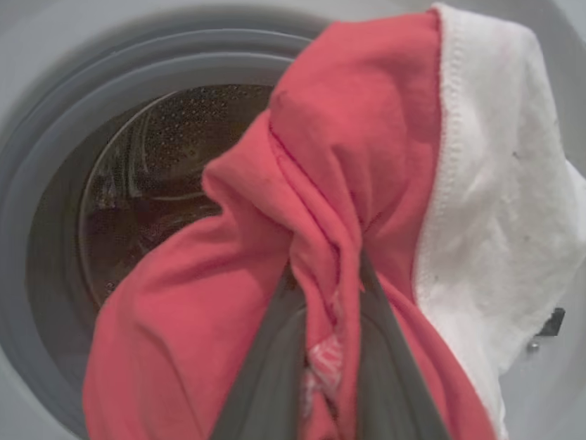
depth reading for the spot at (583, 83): 0.163 m
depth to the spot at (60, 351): 0.264 m
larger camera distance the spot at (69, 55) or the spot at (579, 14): The spot at (69, 55)
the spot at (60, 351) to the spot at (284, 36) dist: 0.261 m
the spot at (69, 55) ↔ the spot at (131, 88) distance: 0.033 m
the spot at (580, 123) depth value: 0.174 m
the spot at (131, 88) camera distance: 0.188 m
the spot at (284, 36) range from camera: 0.175 m
